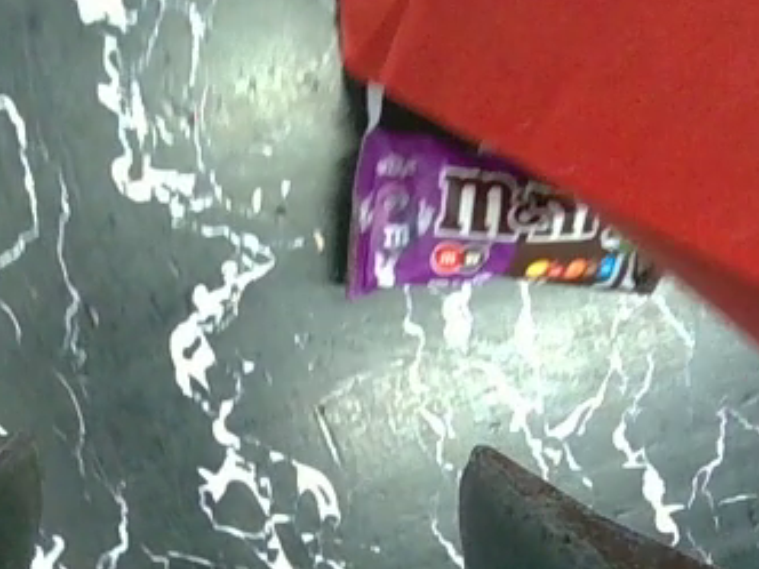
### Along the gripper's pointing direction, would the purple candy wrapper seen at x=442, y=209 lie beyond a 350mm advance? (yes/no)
No.

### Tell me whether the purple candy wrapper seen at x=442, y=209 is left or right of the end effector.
Right.

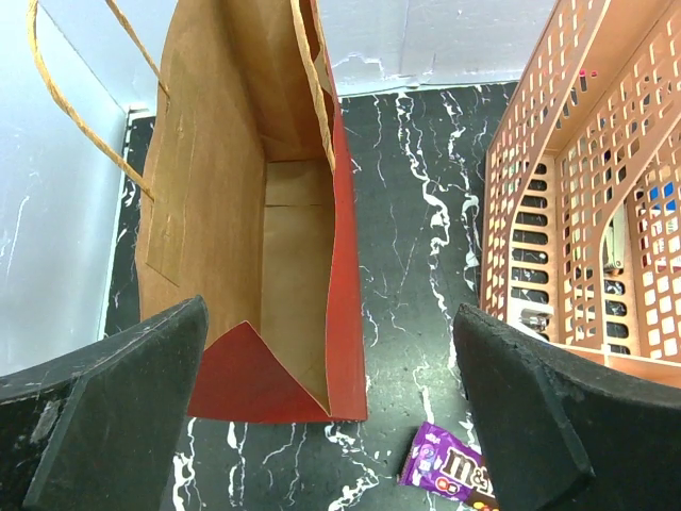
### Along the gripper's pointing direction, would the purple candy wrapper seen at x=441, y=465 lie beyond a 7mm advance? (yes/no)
Yes.

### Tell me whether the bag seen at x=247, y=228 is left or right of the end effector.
Left.

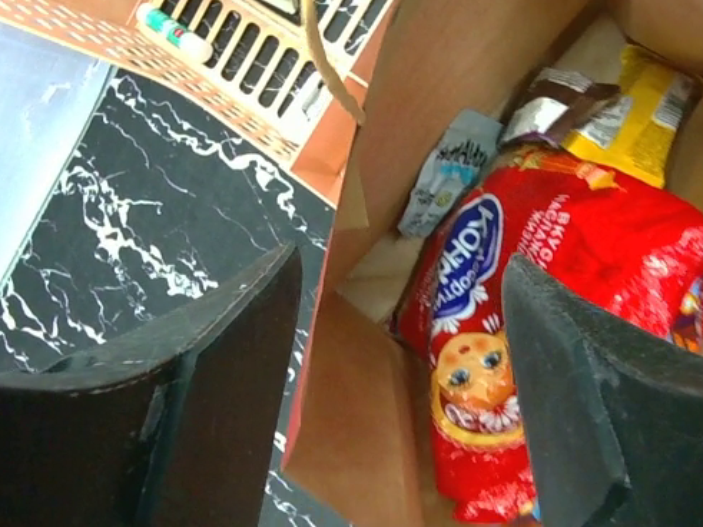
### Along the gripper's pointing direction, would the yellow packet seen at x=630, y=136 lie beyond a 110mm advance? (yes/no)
Yes.

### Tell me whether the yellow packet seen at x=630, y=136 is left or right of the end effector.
Right.

